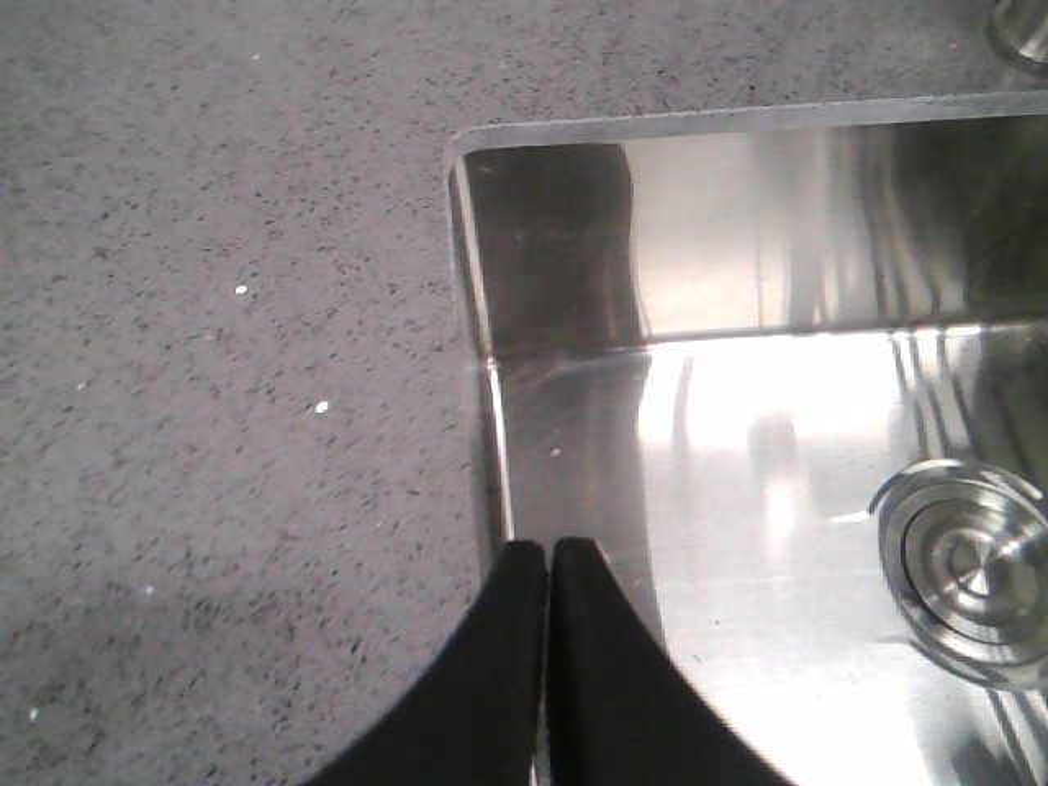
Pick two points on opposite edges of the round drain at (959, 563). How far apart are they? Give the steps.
Physical span ≈ 12.6 cm
Opposite edges: (959, 462), (959, 673)
Span in the image = 673 - 462 = 211 px
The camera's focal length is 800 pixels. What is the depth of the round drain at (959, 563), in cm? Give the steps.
Depth = focal length * physical span / span in the image = 800 * 12.6 / 211 = 47.8 cm
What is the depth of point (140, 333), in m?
0.308
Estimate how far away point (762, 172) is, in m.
0.401
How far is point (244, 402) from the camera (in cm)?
29.4
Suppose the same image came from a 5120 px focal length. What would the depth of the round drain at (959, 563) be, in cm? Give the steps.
Depth = focal length * physical span / span in the image = 5120 * 12.6 / 211 = 305.7 cm
